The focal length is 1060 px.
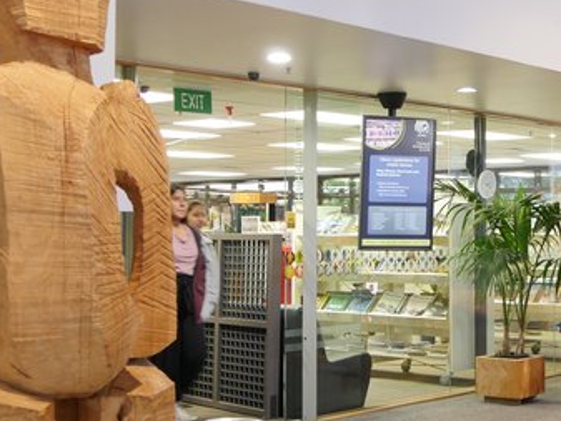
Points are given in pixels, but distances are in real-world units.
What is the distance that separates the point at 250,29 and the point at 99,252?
2.76 metres

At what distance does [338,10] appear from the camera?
481 cm

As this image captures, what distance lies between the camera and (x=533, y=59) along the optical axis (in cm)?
601

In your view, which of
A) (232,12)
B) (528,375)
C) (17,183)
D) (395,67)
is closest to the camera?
(17,183)

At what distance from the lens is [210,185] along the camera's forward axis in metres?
7.13

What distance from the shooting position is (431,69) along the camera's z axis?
20.2ft

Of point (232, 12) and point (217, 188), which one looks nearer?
point (232, 12)

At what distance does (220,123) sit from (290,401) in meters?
1.82

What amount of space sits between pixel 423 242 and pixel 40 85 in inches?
196

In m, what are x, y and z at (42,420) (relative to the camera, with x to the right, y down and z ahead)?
(-0.50, 0.45, 2.36)

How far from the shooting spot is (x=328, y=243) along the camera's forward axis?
6.99 metres

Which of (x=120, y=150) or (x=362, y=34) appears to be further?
(x=362, y=34)

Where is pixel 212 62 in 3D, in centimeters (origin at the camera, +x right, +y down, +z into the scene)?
(-38, -83, 603)

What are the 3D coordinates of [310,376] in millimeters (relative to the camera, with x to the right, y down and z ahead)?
(193, 1054, 6793)

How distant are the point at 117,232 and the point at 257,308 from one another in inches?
172

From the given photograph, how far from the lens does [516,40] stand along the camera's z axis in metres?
5.88

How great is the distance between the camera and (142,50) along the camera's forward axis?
5704mm

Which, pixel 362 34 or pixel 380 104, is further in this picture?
pixel 380 104

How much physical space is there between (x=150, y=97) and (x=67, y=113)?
4063 millimetres

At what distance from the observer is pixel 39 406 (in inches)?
93.4

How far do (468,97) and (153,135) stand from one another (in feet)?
16.4

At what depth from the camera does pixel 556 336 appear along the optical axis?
884cm

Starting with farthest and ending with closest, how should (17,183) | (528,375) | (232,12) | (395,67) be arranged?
(528,375) → (395,67) → (232,12) → (17,183)
